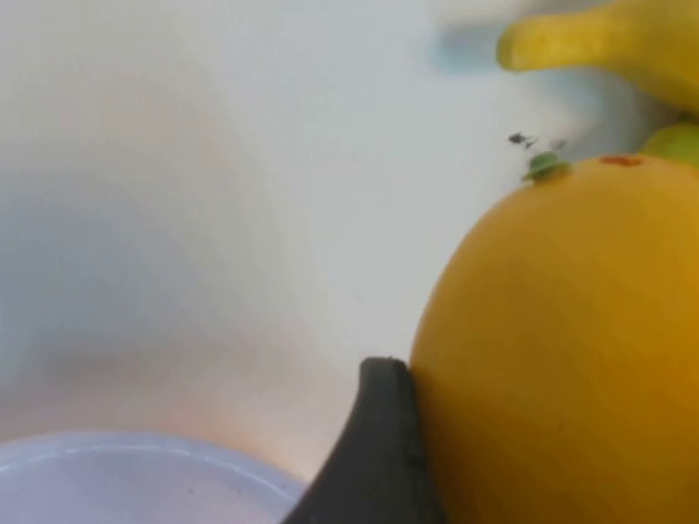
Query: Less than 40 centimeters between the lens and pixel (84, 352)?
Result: Yep.
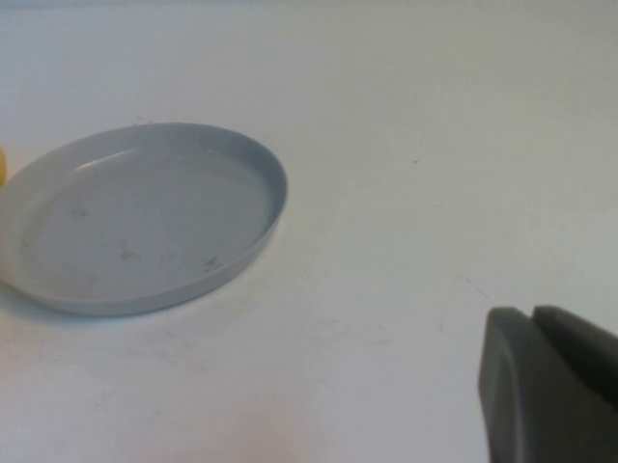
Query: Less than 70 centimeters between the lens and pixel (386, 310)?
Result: Yep.
